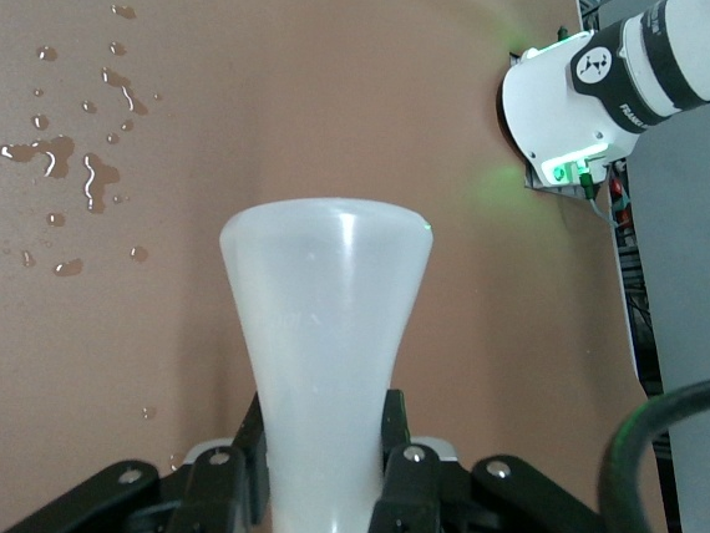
the sauce bottle at [325, 311] vertical offset from gripper line, end-effector frame: 2 in up
depth of the sauce bottle at [325, 311]: 5 in
